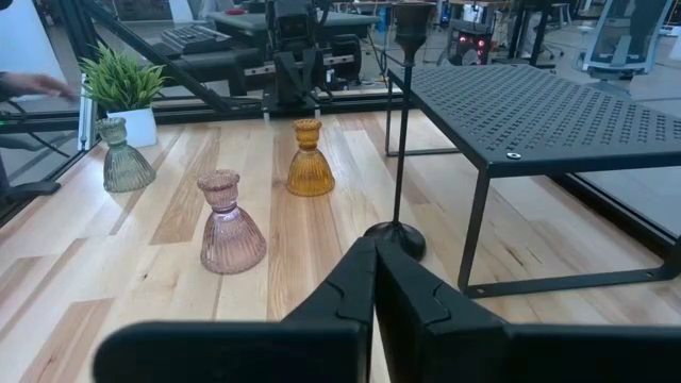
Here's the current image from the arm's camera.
[request] Looking down the gripper's axis, how far ahead of the tips is the tall thin black holder at (400, 230)?
a. 4.3 inches
b. 8.9 inches
[reply] b
[request] Need the left-right offset of the tall thin black holder at (400, 230) wrt the fingertips.
a. right 2.0 inches
b. left 2.0 inches
[reply] a
